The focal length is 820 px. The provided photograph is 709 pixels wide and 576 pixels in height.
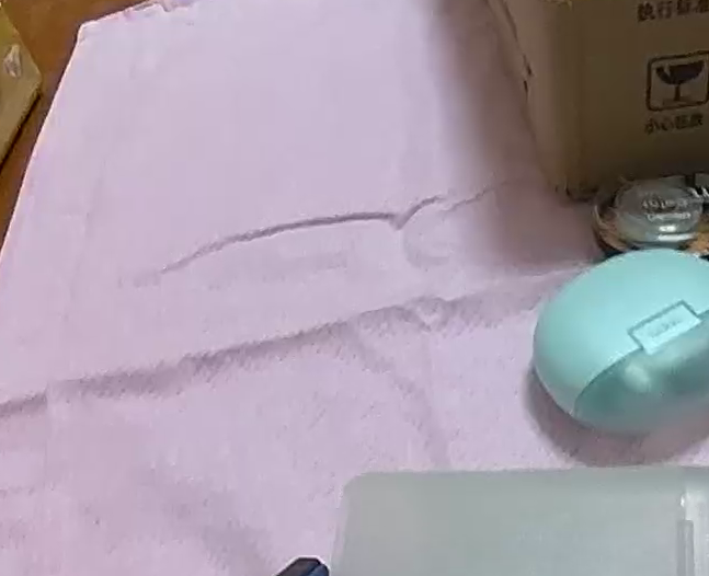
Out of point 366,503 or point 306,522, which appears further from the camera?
point 306,522

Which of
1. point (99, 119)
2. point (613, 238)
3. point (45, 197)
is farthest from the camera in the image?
point (99, 119)

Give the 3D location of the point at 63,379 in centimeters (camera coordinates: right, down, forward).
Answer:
(-9.4, 2.6, 24.9)

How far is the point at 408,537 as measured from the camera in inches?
5.35

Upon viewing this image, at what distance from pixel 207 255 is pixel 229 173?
43 millimetres

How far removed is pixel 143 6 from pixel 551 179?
0.936 feet

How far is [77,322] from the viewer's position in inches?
10.51

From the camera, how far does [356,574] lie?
0.438 feet

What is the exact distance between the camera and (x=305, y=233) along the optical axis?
0.883ft

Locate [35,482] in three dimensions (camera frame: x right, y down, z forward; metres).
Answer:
(-0.097, 0.054, 0.226)

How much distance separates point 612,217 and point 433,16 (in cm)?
16.3

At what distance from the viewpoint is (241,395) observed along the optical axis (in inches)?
8.98

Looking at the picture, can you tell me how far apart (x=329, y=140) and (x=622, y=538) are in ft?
0.686

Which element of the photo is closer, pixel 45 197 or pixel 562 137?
pixel 562 137

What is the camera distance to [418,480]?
14.4cm

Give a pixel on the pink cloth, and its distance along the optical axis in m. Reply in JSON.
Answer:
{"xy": [248, 215], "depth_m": 0.282}

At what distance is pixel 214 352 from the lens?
24.1 centimetres

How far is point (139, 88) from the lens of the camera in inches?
14.47
